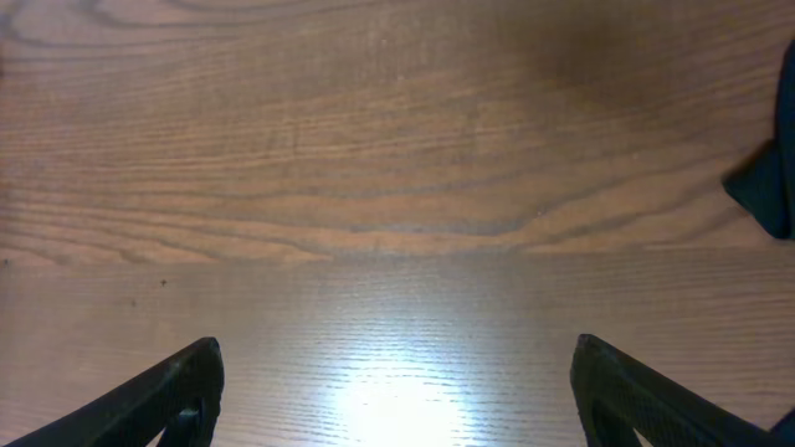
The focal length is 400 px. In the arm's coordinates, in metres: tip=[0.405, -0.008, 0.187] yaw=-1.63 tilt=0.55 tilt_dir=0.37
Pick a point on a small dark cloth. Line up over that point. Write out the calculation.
Small dark cloth: pixel (760, 185)
Spot straight below the gripper: (464, 288)
Offset right in the picture ≈ 0.175 m
Offset up in the picture ≈ 0.066 m
Picture right, in the arm's axes = (cos(yaw), sin(yaw)) = (cos(-1.63), sin(-1.63)) = (-0.059, -0.998)
Picture up, in the arm's axes = (-sin(yaw), cos(yaw)) = (0.998, -0.059)
Move = offset right × picture right + offset up × picture up = 0.175 × (-0.059, -0.998) + 0.066 × (0.998, -0.059) = (0.056, -0.179) m
New position = tip + move = (0.405, -0.008) + (0.056, -0.179) = (0.461, -0.187) m
Distance to move = √(0.056² + (-0.179)²) = 0.188 m
Lined up already (within 0.02 m)? 0.188 ≥ 0.02, so no
